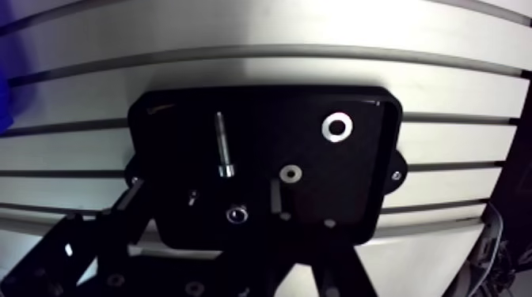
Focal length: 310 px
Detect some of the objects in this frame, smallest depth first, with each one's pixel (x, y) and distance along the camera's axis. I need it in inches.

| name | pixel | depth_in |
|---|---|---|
| small metal screw | [115, 280] | 3.2 |
| silver metal washer | [343, 117] | 8.6 |
| silver metal bolt | [226, 169] | 9.0 |

